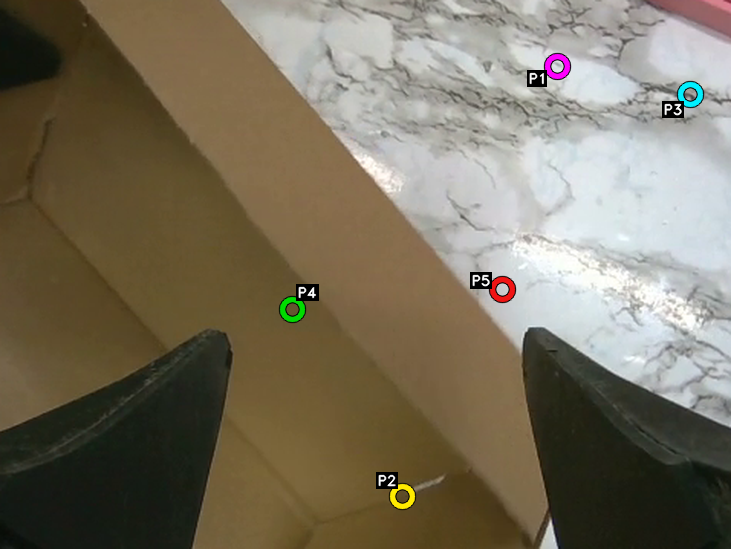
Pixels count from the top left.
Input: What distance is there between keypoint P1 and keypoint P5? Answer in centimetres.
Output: 13.1
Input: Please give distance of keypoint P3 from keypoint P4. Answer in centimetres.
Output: 25.1
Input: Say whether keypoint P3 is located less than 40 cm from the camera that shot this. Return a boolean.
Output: true
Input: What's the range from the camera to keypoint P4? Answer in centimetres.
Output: 28.1
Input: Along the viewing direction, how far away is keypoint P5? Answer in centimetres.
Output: 33.6
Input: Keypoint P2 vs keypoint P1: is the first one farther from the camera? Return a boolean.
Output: false
